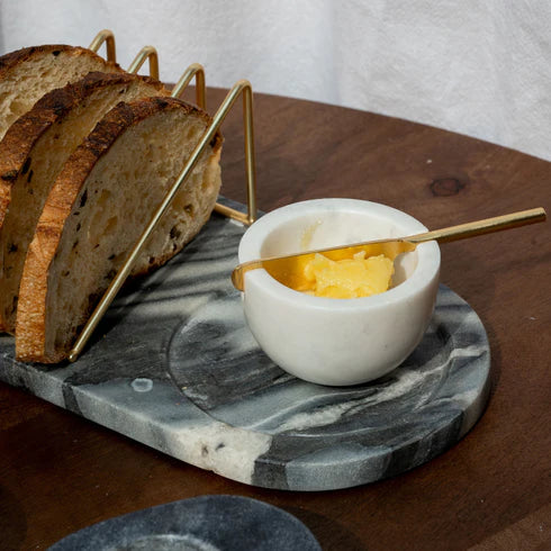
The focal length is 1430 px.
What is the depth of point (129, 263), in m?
0.707
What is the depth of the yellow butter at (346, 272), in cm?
60.0
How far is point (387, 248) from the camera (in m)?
0.612
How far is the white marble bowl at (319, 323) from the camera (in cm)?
58.9
